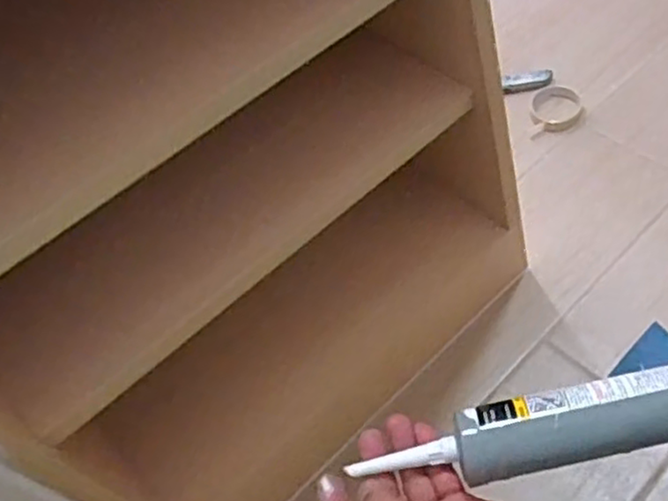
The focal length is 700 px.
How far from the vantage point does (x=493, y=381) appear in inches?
31.53

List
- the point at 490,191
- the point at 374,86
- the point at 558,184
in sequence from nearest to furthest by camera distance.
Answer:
the point at 374,86
the point at 490,191
the point at 558,184

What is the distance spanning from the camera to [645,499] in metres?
0.672

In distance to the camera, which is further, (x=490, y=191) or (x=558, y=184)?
(x=558, y=184)

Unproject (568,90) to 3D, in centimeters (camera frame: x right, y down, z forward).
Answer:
(37.5, -25.7, 105.1)

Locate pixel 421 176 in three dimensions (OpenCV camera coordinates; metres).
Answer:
(0.102, -0.082, 0.767)

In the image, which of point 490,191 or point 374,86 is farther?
point 490,191

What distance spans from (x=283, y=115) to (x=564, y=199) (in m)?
0.463

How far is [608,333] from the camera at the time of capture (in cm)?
79.9

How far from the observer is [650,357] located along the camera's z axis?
76.7cm

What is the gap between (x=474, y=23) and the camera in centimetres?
61.4

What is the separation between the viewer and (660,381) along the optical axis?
17.60 inches

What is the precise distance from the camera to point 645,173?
91.5 centimetres

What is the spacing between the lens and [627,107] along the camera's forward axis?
1.010 m

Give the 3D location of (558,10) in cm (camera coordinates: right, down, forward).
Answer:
(39.7, -42.7, 116.6)

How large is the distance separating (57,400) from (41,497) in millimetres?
67

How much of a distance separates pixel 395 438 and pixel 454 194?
36.5cm

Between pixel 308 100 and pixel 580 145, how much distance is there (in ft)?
1.677

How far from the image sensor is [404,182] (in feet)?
2.536

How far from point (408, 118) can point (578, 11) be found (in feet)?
2.214

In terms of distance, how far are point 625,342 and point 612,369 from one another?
0.039 meters

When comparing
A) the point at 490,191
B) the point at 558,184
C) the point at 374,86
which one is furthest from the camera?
the point at 558,184

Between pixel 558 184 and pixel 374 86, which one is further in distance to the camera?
pixel 558 184
